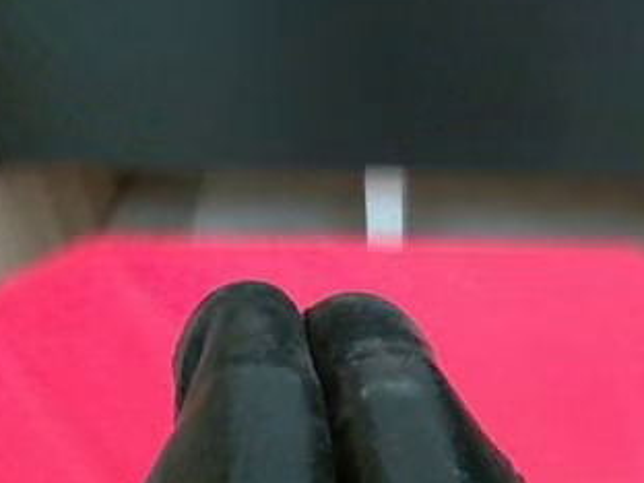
[request] how far away is point (403, 366) from the camera in this shot
In cm, please. No need to be exact.
[reply] 7 cm
[request] how far away is point (422, 461) from the camera in this shot
In cm, please. No need to be exact.
[reply] 6 cm
[request] how far away is point (360, 409) from the camera in this shot
In cm, please. No need to be exact.
[reply] 7 cm
[request] how far away is point (430, 444) from the camera in this shot
In cm, please. No need to be exact.
[reply] 6 cm
[request] how far away is point (244, 318) from the camera in this shot
In cm, please. No need to be exact.
[reply] 8 cm
[request] how far away is point (314, 211) from the camera in this shot
In cm, please. No need to be exact.
[reply] 98 cm
